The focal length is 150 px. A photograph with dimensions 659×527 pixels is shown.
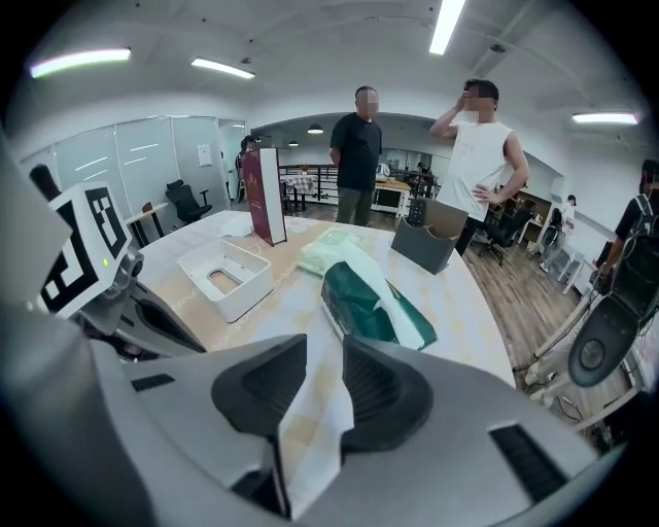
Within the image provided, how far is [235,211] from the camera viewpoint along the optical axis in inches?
30.71

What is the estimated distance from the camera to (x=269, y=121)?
3030 mm

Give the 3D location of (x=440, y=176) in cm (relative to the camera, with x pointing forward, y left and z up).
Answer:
(337.2, -304.3, 229.1)

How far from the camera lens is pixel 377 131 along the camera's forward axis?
110.6 centimetres

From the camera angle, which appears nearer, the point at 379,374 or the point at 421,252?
the point at 379,374

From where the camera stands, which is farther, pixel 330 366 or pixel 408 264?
pixel 408 264

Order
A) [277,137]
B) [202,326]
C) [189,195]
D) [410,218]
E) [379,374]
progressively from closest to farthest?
[379,374], [202,326], [410,218], [189,195], [277,137]

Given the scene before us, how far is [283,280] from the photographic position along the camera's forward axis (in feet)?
1.09

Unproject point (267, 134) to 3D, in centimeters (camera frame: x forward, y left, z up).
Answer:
(387.8, 189.0, 395.3)

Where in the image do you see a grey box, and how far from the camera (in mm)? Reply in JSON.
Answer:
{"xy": [428, 244], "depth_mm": 357}

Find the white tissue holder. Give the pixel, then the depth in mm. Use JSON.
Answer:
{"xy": [242, 290], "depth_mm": 229}

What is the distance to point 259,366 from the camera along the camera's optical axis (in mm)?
61

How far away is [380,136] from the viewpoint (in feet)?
3.83

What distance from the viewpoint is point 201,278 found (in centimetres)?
31.0

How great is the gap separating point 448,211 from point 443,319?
275mm

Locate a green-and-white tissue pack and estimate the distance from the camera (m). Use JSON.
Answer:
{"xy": [370, 305], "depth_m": 0.159}

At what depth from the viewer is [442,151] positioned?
121.02 inches

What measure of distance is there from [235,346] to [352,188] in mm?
1404

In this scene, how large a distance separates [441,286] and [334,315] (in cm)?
27.9

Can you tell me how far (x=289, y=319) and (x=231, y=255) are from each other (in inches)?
9.63
